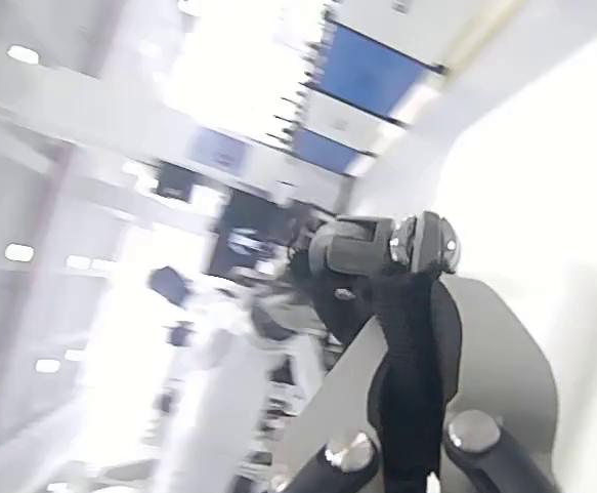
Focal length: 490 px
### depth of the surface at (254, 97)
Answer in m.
~6.72 m

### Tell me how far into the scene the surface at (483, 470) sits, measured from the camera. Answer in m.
~0.07 m

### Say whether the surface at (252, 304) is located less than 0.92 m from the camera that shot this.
Yep

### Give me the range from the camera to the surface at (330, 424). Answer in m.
~0.09 m

